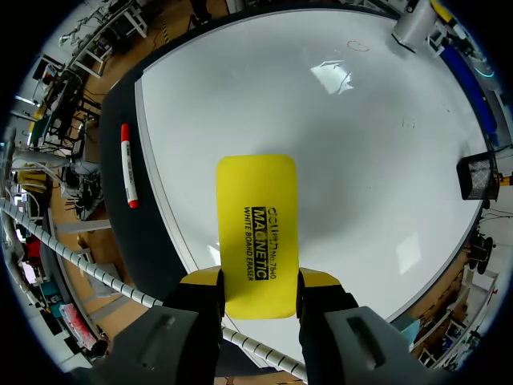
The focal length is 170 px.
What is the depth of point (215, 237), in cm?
17.7
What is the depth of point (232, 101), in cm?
18.0
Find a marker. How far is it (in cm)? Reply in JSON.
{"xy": [125, 128], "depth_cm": 19.2}
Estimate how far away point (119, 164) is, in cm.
19.9
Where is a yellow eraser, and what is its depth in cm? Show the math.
Pixel: (257, 184)
Endpoints: (220, 237), (296, 236)
Size in pixels = √((296 - 220)² + (237 - 236)²) = 76 px
Physical size ≈ 4.2 cm
Distance = focal length × physical size / size in pixels = 170 × 4.2 / 76 = 9.4 cm
